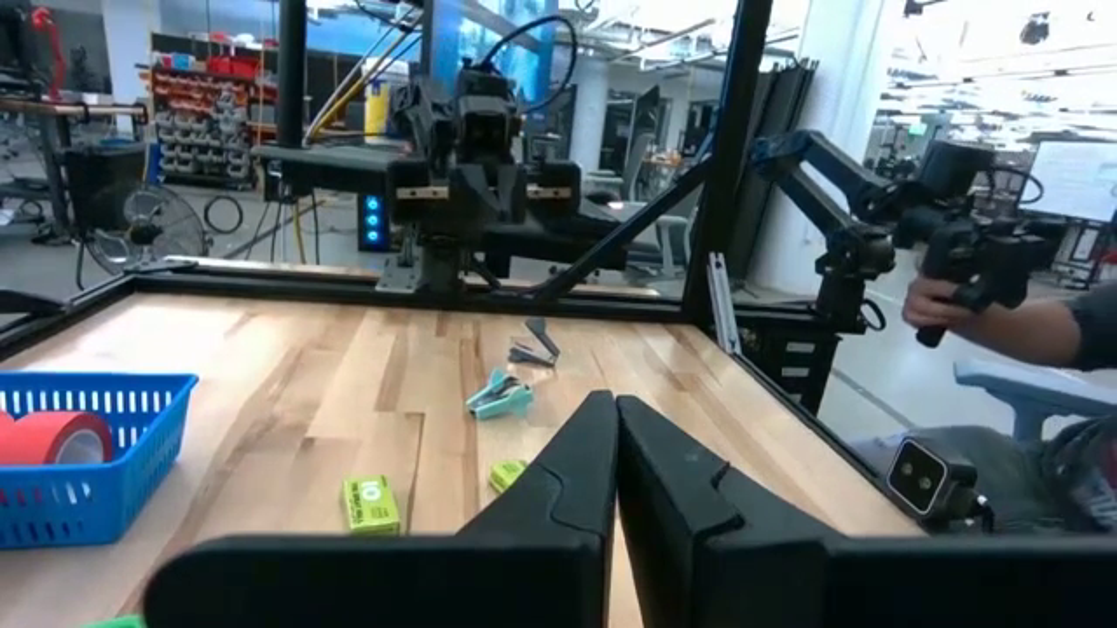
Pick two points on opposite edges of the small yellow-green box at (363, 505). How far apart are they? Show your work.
Real span: about 3.4 cm
Endpoints: (344, 505), (397, 505)
Span in pixels = 397 - 344 = 53 px
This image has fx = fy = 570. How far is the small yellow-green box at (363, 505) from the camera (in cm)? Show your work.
Depth = focal length * real span / span in pixels = 570 * 3.4 / 53 = 36.6 cm
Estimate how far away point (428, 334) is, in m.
0.65
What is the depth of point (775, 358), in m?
0.88
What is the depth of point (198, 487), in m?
0.37
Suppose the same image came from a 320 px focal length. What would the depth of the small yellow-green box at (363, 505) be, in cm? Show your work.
Depth = focal length * real span / span in pixels = 320 * 3.4 / 53 = 20.5 cm
